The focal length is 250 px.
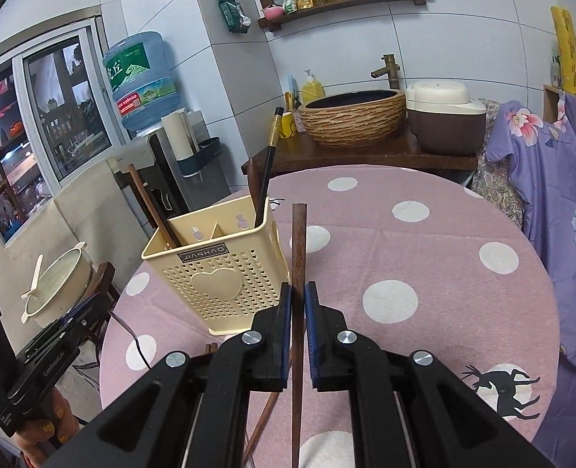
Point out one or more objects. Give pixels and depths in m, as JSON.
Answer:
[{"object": "brown wooden chopstick", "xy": [298, 245], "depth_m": 0.139}, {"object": "pink spotted tablecloth", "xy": [417, 257], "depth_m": 0.322}]

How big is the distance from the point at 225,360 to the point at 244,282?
184 mm

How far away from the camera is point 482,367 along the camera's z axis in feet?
0.554

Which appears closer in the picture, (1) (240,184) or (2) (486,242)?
(2) (486,242)

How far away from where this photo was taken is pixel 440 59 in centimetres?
66.4

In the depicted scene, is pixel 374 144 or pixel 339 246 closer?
pixel 339 246

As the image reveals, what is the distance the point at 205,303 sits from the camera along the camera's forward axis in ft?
0.896

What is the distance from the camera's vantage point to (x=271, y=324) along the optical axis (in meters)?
0.089

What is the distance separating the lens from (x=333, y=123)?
667 millimetres

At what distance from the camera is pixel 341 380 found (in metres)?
0.064

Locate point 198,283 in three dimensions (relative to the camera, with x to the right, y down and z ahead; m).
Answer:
(-0.094, 0.052, 0.245)

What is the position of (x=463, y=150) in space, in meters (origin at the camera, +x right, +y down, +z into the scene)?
(0.459, -0.216, 0.499)

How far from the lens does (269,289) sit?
0.256 meters

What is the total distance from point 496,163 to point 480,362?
561mm

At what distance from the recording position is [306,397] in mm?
216

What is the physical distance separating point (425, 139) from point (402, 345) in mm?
541

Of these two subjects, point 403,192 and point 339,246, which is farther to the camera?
point 403,192

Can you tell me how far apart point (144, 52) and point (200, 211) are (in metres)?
0.810
